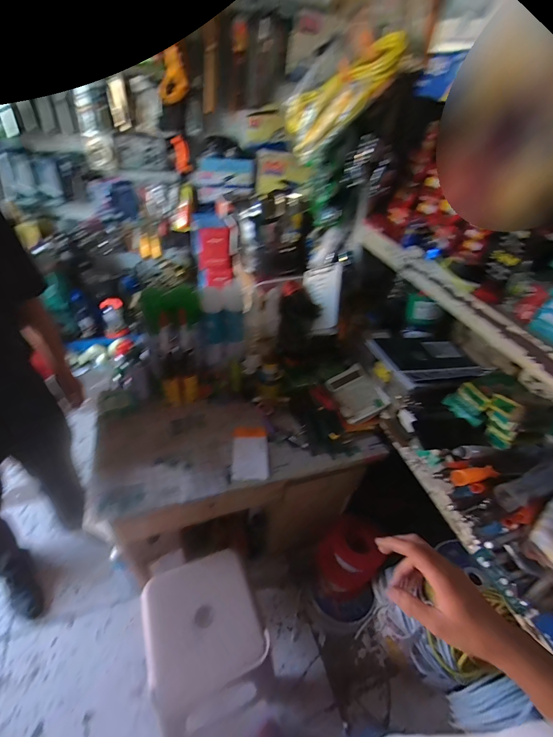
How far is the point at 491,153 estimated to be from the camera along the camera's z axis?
597mm

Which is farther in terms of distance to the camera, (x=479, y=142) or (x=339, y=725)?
(x=339, y=725)

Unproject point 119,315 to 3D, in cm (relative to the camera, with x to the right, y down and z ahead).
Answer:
(-99.1, -33.2, 207.3)

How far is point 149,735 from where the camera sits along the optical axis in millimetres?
1003

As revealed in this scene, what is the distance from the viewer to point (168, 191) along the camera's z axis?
1954 millimetres

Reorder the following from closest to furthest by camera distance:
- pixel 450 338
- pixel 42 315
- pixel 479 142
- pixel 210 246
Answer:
1. pixel 479 142
2. pixel 42 315
3. pixel 450 338
4. pixel 210 246

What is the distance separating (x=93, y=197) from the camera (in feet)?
6.07

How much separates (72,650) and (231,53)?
8.475ft

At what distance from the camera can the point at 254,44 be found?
64.99 inches

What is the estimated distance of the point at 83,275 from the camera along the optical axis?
7.075ft

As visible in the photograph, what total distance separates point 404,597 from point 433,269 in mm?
644

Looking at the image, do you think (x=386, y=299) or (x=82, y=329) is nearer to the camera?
(x=386, y=299)

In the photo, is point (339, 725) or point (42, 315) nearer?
point (42, 315)

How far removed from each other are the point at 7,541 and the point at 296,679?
105.4 cm

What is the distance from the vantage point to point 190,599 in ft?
2.76

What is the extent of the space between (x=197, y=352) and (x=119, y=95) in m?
1.51

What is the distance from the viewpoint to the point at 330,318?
1025mm

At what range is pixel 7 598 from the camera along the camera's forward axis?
117.3 centimetres

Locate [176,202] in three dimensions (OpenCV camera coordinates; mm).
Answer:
(-608, -1004, 1991)

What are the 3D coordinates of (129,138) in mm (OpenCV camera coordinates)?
(-780, -1221, 1745)

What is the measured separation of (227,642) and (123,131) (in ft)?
7.26

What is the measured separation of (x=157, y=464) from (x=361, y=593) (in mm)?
899

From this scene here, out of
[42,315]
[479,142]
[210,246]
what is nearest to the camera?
[479,142]
